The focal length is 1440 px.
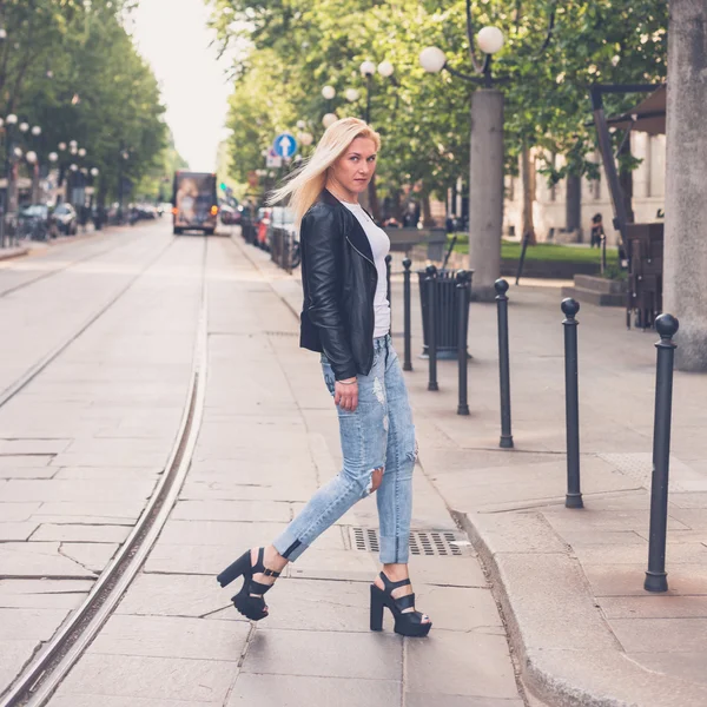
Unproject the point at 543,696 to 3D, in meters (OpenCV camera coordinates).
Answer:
(0.59, 1.07, 4.48)

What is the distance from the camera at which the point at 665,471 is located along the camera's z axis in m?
5.40

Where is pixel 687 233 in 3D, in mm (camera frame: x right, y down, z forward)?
(3014, -1079, 12992)

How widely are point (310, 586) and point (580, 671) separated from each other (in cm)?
162

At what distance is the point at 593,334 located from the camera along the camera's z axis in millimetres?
17203

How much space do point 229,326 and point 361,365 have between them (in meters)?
13.9

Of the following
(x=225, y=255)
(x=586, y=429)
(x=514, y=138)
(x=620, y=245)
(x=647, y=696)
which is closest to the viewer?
(x=647, y=696)

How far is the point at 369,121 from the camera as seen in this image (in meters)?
35.1

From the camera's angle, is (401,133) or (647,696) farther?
(401,133)

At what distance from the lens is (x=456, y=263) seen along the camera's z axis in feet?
108

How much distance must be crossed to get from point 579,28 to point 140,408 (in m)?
11.8

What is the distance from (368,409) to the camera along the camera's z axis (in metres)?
4.97

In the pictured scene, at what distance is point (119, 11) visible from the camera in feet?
259

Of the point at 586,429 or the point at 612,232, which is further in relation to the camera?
the point at 612,232

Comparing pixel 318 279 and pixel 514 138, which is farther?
pixel 514 138

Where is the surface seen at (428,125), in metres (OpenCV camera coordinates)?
(1.78, -5.42, 34.25)

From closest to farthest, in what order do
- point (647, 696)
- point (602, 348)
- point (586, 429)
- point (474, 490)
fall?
1. point (647, 696)
2. point (474, 490)
3. point (586, 429)
4. point (602, 348)

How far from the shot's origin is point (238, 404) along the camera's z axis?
1129 cm

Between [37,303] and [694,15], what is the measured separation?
12.8 meters

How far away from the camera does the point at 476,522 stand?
6793 mm

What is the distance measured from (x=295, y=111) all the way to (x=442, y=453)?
127ft

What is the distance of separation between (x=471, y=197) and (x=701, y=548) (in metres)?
16.6

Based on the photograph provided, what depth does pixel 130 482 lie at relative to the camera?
7973 millimetres
